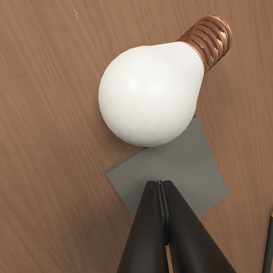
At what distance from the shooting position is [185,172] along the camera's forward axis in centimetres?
13.6

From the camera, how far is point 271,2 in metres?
0.147

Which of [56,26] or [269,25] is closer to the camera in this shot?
[56,26]

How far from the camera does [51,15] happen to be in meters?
0.102

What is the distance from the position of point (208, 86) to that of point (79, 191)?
123 mm

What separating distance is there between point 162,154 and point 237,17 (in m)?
0.125

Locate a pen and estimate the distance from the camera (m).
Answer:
[270,241], 0.185 m

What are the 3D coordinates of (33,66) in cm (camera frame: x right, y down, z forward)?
(-5.7, -3.9, 10.3)

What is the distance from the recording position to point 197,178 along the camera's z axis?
0.140 meters

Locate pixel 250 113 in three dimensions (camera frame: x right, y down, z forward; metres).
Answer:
(0.104, -0.021, 0.157)

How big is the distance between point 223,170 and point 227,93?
0.068m

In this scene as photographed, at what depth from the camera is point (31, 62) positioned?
0.336 feet

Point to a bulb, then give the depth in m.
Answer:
(161, 83), 0.072 m

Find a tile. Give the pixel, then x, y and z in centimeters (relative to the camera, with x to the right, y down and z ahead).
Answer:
[175,166], at (2.9, 2.2, 13.2)

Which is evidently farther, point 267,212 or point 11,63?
point 267,212

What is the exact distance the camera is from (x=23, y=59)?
0.332 ft

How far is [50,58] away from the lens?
0.105m

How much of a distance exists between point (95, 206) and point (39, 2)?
12.6cm

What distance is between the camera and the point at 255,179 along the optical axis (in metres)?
0.171
